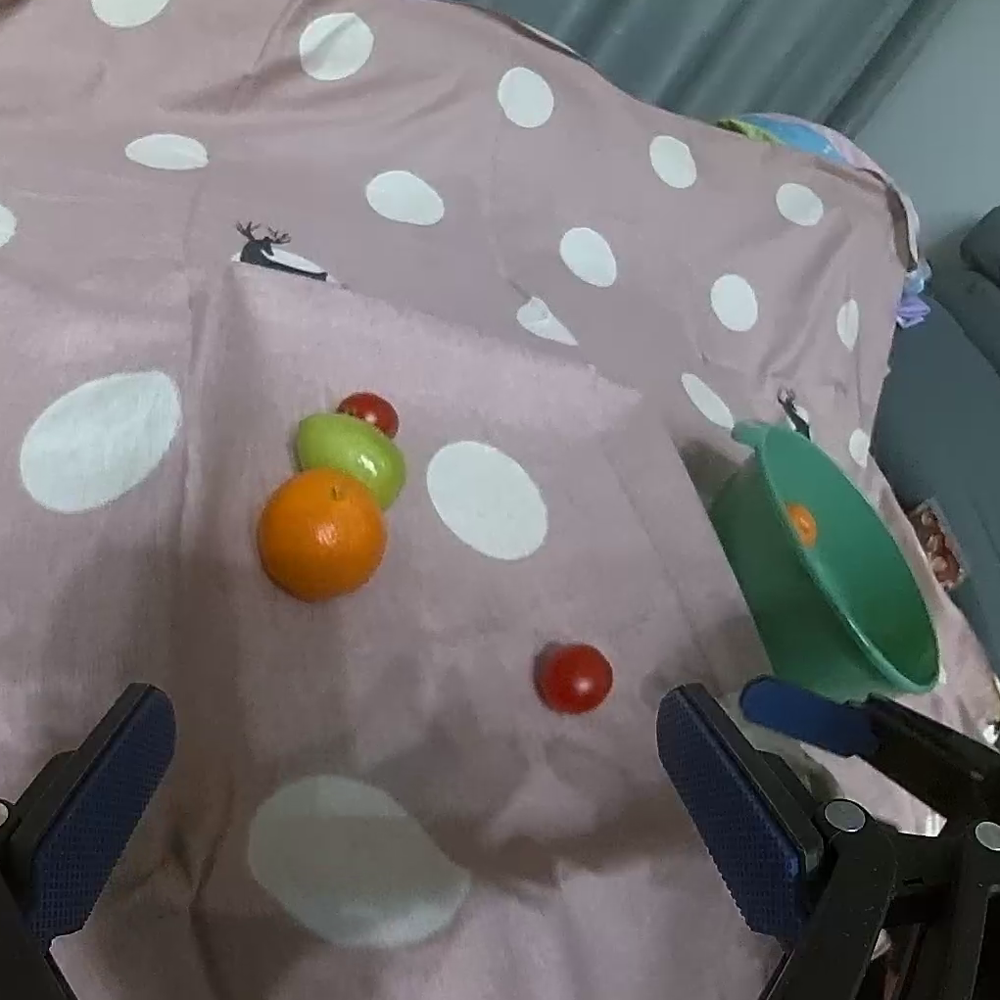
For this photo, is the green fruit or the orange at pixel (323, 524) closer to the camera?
the orange
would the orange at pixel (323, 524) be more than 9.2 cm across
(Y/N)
N
